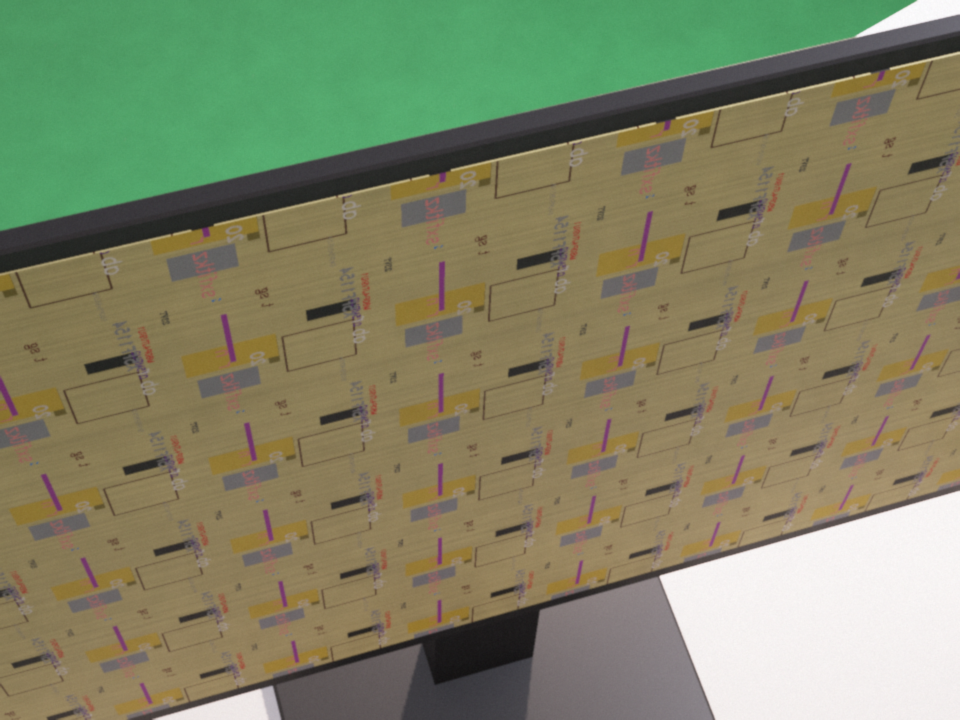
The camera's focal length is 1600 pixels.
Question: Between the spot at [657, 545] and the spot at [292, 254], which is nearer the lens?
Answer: The spot at [292, 254] is closer.

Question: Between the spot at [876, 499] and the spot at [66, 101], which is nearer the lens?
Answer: The spot at [876, 499] is closer.

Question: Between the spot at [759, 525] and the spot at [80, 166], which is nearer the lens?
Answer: The spot at [759, 525] is closer.

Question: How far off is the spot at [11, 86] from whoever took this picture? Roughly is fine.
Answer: 213 cm, roughly.

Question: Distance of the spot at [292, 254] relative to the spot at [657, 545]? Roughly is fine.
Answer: Best guess: 34 cm.

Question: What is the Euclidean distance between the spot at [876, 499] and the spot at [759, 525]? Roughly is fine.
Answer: Somewhere around 6 cm.

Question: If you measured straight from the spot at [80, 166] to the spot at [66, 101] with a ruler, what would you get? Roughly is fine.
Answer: Roughly 11 cm in a straight line.

